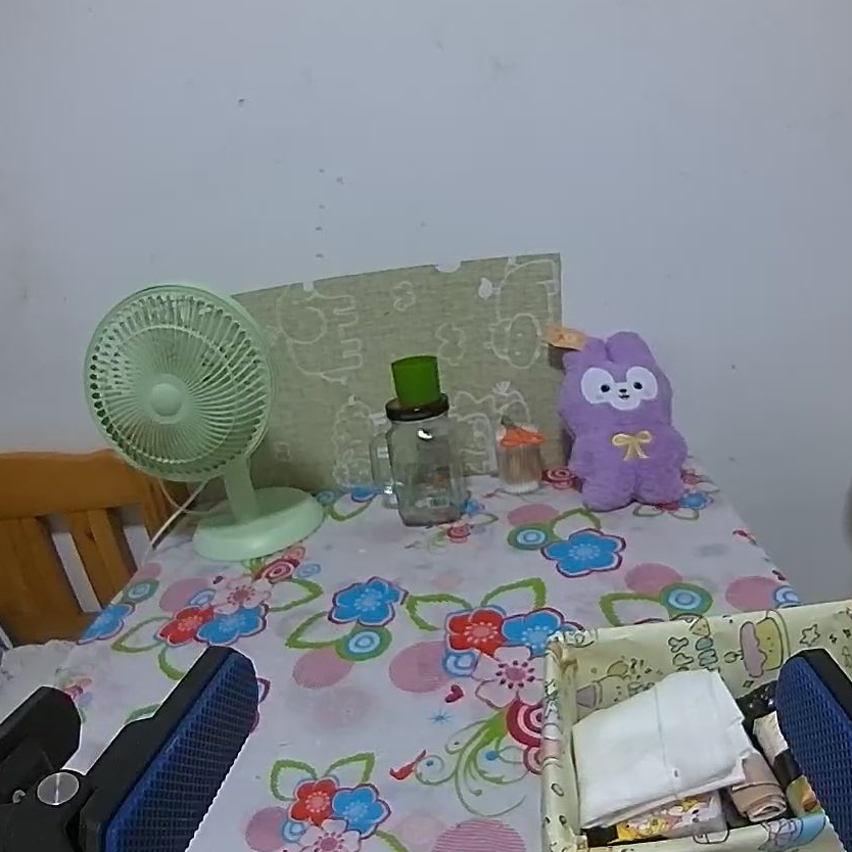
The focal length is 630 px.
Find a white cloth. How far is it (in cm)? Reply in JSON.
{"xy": [675, 740], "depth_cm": 28.7}
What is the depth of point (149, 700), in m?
0.451
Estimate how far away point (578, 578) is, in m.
0.589
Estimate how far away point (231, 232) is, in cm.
71.5
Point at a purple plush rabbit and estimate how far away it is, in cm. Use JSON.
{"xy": [613, 394], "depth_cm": 72.4}
